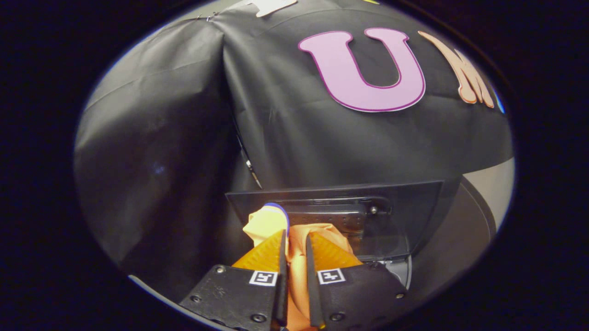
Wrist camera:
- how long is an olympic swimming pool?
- 50 metres
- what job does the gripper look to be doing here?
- It seems to be handling a soft orange item in front of a black sheet with letters on it.
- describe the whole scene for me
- A fisheye view looks past two gripper jaws with orange pads and black-and-white markers, with a soft orange item between them. Behind is a large black sheet with a pink letter U and a peach letter next to it. A dark panel sits low in front of the sheet, and the corners of the image are black.
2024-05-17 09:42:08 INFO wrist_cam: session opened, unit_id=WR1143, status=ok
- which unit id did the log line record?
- The log line recorded unit id WR1143.
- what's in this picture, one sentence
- A gripper with orange-padded jaws is at a soft orange item, in front of black sheeting decorated with big colourful letters.
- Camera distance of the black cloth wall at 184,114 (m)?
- 0.216 m.
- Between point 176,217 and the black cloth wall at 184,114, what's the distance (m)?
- 0.235 m.
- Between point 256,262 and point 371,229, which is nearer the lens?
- Point 256,262.
